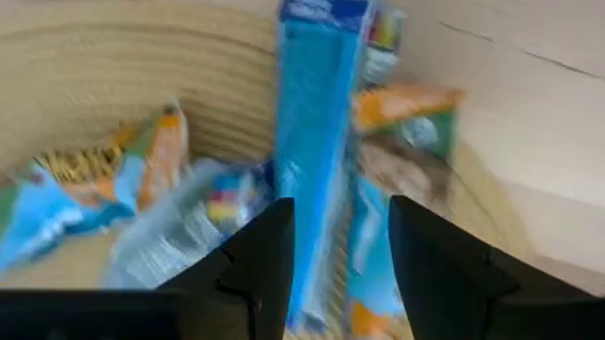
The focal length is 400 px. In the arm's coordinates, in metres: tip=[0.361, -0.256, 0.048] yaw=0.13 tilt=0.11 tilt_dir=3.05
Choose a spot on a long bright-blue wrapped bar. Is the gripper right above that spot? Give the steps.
Long bright-blue wrapped bar: pixel (315, 132)
Going straight down, the gripper lands at: (346, 180)
Error right in the picture: about -0.010 m
Error up in the picture: about 0.016 m
Picture right, in the arm's axes = (cos(yaw), sin(yaw)) = (cos(0.13), sin(0.13)) = (0.992, 0.130)
Picture up, in the arm's axes = (-sin(yaw), cos(yaw)) = (-0.130, 0.992)
Move = error right * picture right + error up * picture up = -0.010 * (0.992, 0.130) + 0.016 * (-0.130, 0.992) = (-0.012, 0.015) m
Goal = tip + move = (0.361, -0.256) + (-0.012, 0.015) = (0.349, -0.241) m
Length of the move = sqrt((-0.012)^2 + 0.015^2) = 0.019 m
Lined up (within 0.02 m)? 0.019 < 0.02, so yes
